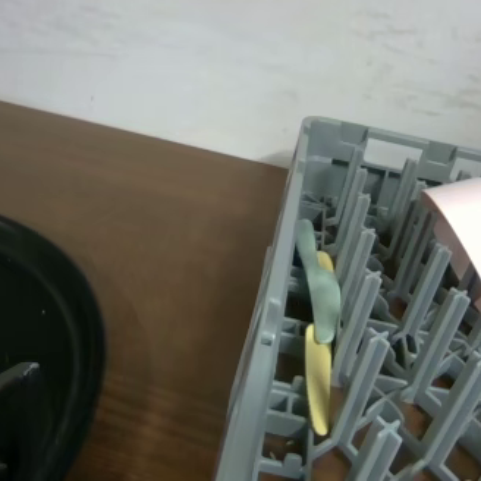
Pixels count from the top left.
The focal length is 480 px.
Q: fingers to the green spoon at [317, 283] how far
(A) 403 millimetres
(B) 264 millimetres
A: B
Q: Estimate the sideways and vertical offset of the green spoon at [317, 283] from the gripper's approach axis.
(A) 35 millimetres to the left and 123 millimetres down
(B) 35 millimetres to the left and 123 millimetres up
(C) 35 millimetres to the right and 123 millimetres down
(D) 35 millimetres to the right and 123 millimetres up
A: C
